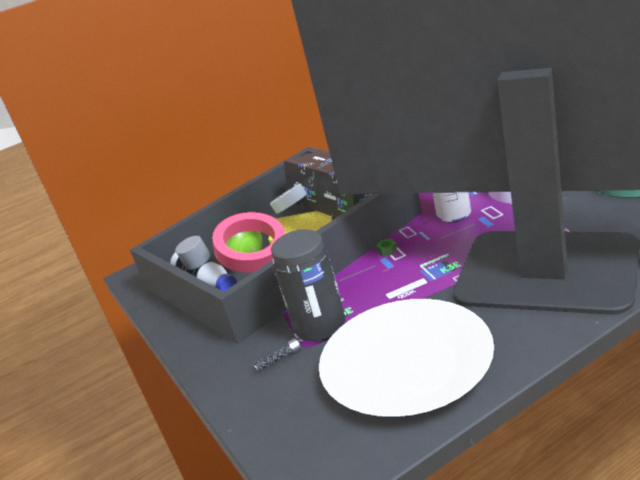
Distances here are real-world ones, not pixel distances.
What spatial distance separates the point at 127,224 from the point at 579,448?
117.9 centimetres

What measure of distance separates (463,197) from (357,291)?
0.745 feet

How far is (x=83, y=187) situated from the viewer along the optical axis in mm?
1354

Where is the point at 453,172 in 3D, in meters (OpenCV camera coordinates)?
(0.170, -0.086, 0.923)

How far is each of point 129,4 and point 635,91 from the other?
0.89 m

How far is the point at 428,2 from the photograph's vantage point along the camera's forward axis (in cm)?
81.6

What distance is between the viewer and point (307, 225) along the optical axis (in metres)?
1.16

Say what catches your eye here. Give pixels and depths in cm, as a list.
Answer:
- jar (308, 284): 89.2 cm
- cylinder (192, 252): 107.3 cm

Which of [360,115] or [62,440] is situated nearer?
[360,115]

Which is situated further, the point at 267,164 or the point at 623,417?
the point at 623,417

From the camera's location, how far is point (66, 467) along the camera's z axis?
2.11 metres

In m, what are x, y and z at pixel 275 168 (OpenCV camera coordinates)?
(-0.078, -0.125, 1.265)

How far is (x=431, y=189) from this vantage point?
950 millimetres

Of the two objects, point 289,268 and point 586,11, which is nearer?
point 586,11

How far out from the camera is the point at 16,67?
48.38 inches

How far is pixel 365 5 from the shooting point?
0.85 metres

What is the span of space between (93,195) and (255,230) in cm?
43.2

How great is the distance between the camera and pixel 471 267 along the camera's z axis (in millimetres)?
985
